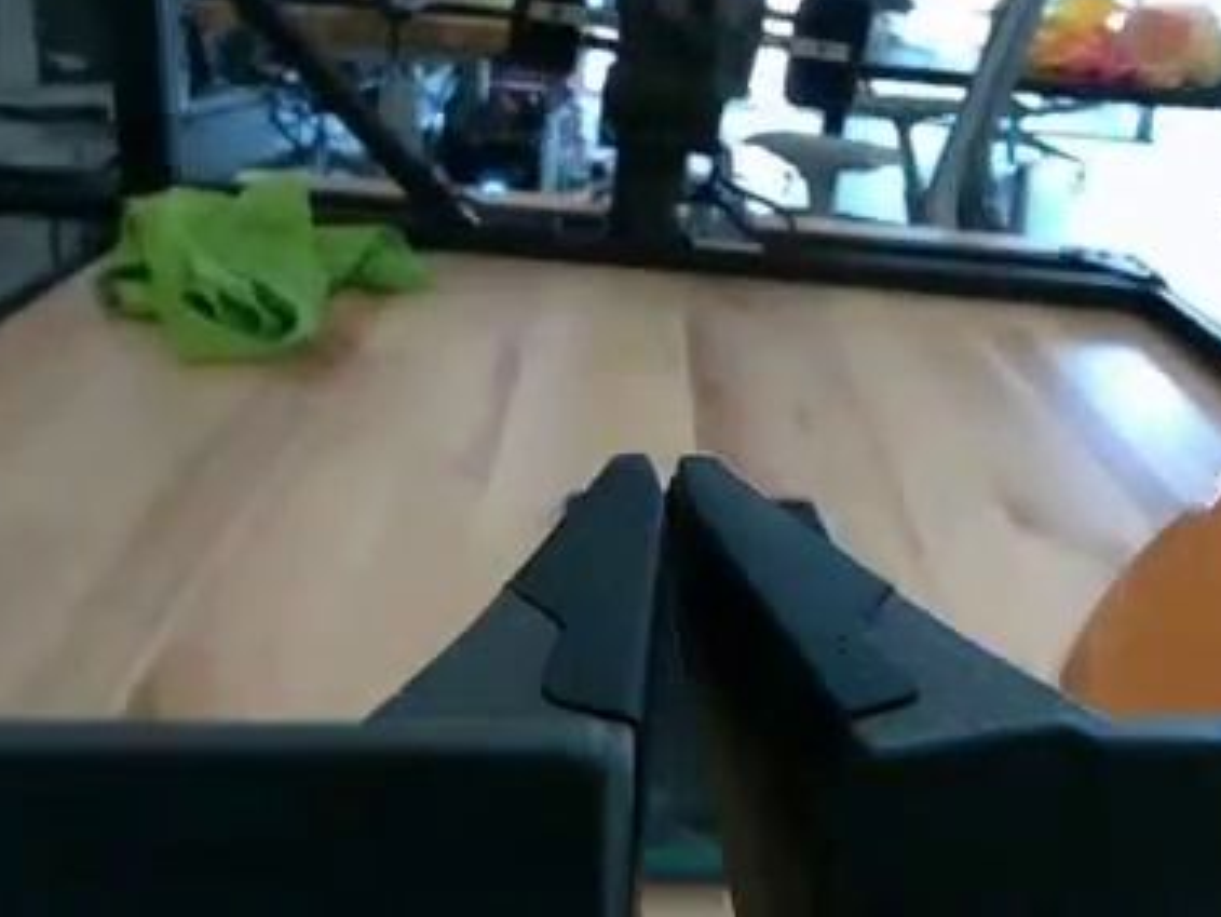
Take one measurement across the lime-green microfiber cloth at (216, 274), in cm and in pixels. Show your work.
Real size: about 19.4 cm
Edge pixels: (102, 293), (405, 244)
Size in the image = sqrt((405 - 102)^2 + (293 - 244)^2) = 307 px
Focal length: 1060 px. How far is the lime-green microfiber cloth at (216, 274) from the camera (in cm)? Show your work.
Distance from the camera = focal length * real size / size in the image = 1060 * 19.4 / 307 = 67.0 cm
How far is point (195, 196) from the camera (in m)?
0.66
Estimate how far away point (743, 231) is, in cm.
79.5
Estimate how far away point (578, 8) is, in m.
0.55
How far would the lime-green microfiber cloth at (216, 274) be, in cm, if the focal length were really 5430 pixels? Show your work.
Distance from the camera = focal length * real size / size in the image = 5430 * 19.4 / 307 = 343.1 cm
